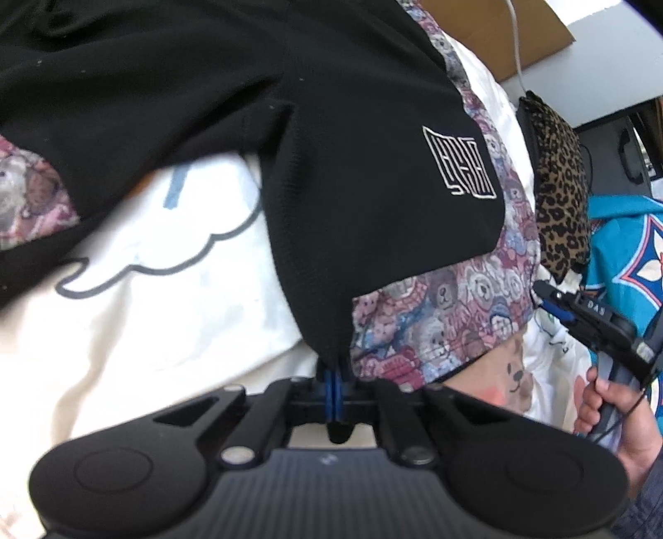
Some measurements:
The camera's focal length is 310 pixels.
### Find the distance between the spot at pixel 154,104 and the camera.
120 millimeters.

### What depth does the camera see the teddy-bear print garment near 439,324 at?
202 millimeters.

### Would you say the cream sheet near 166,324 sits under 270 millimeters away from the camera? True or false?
True.

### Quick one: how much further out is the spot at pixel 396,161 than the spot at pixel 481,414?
137 millimeters.

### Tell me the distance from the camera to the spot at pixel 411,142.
227 millimeters.

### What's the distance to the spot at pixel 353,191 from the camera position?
182 millimeters.

